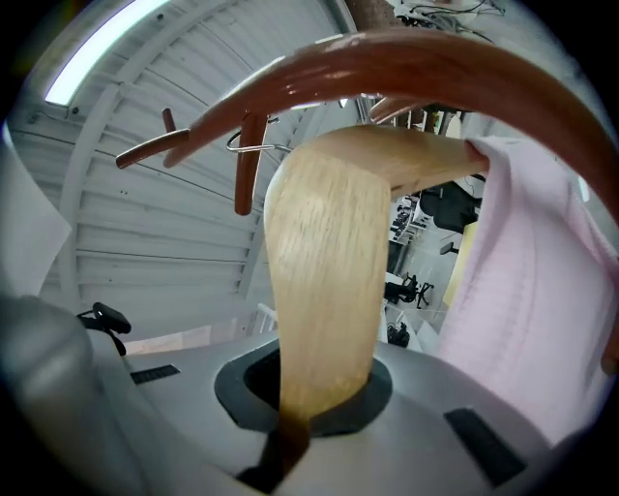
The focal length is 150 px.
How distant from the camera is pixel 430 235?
359.5 centimetres

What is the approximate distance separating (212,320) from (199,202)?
1283mm

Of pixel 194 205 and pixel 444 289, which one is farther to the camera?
pixel 444 289

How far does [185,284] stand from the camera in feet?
4.18

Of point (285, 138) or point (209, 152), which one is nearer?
point (209, 152)

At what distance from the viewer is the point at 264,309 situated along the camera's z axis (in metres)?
1.04

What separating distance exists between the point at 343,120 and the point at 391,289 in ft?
12.77

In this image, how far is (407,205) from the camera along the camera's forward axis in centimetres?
456.2

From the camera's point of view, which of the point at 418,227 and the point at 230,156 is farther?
the point at 418,227

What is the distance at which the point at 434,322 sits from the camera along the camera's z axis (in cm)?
189.1

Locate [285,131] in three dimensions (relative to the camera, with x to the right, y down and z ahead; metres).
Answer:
(-0.327, -1.660, 1.678)

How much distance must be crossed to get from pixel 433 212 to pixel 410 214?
14.426 ft

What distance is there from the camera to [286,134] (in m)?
1.71

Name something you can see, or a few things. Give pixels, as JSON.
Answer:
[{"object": "peg", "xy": [249, 170]}, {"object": "hanger", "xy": [324, 290]}]

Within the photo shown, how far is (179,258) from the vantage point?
1.17 metres

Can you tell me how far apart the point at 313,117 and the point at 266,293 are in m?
2.98

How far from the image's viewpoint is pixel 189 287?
4.339 ft

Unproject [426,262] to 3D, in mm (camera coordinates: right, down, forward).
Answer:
(3249, 290, 3455)
